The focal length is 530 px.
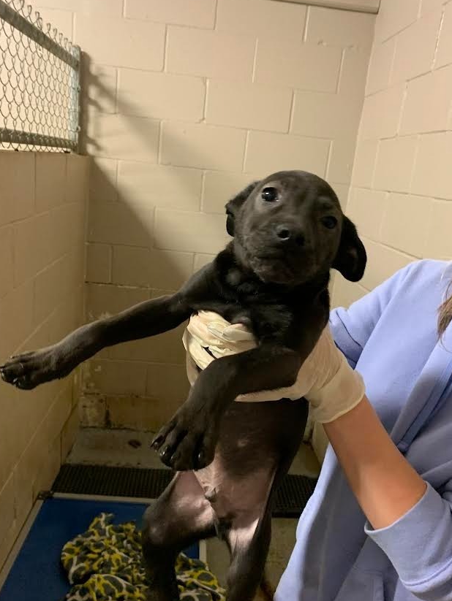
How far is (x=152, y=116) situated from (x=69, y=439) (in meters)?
1.85

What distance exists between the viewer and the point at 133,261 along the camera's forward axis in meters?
3.03

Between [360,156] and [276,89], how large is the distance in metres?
0.57

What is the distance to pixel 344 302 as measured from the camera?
2925mm

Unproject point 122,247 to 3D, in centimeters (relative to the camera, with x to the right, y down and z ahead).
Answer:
(-59, -30, 301)

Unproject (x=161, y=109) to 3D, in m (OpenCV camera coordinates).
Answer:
(-0.34, -1.01, 2.83)

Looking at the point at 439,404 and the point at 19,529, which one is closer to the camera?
the point at 439,404

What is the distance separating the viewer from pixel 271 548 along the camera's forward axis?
8.01 ft

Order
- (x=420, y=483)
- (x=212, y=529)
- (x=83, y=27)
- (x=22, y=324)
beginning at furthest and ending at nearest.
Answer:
(x=83, y=27)
(x=22, y=324)
(x=212, y=529)
(x=420, y=483)

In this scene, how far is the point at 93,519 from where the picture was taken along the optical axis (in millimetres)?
2404

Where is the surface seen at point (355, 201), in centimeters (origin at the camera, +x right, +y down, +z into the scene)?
(71, -54, 290)

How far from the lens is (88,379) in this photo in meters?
3.20

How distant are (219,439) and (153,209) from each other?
1.82 metres

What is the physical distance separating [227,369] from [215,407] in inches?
3.3

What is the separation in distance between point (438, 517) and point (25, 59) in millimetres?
2261

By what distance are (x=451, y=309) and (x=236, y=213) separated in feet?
1.97

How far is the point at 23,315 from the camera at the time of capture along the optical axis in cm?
203

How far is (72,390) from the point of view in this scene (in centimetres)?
303

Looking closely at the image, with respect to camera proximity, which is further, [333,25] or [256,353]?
[333,25]

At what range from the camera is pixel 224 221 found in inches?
118

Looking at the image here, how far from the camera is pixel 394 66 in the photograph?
98.7 inches

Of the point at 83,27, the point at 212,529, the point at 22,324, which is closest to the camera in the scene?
the point at 212,529
